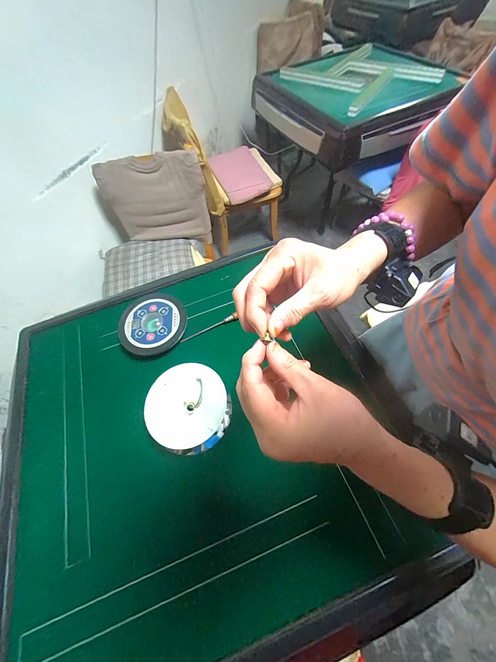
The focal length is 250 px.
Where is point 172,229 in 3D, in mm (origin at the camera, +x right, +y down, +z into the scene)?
(-362, -485, 1194)

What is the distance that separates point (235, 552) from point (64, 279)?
129.8 centimetres

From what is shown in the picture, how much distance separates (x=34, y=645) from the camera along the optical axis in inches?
17.20

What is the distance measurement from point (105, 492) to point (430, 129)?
0.839m

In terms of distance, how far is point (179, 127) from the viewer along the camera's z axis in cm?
117.1

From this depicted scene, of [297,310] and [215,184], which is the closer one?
[297,310]

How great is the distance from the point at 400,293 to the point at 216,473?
540 millimetres

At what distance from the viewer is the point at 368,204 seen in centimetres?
176.8

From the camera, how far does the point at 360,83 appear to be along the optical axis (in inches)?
51.57

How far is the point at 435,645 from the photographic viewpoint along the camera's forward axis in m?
0.866

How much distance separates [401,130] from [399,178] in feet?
0.664

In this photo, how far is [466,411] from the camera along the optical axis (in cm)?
39.3

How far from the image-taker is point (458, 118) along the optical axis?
0.260 metres

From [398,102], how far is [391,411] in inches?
58.47

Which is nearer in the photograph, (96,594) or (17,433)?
(96,594)

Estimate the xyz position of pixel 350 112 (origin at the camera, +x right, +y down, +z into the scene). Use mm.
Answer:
(474, -1010, 1158)

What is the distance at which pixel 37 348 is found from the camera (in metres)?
0.727

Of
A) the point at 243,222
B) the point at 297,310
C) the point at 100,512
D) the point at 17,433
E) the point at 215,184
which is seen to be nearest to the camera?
the point at 297,310

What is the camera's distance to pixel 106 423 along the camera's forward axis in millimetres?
649

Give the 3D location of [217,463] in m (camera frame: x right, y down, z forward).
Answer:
(-0.073, 0.315, 0.593)

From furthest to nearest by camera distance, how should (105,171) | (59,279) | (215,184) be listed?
(215,184), (59,279), (105,171)

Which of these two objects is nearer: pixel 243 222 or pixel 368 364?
pixel 368 364

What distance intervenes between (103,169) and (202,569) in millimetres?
1307
